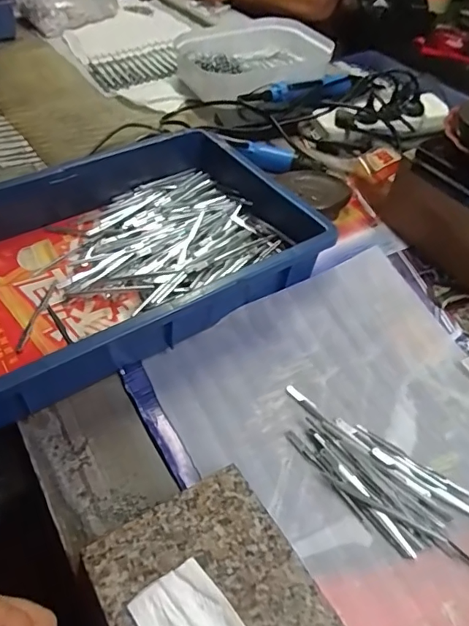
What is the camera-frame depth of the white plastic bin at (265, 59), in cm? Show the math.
Edges: (177, 74), (334, 43)
True size across the view ≈ 30.3 cm
Apparent size = √((334 − 177)² + (74 − 43)²) = 160 px
Focal length ≈ 480 px
Distance from the camera = focal length × true size ÷ apparent size = 480 × 30.3 ÷ 160 = 90.9 cm
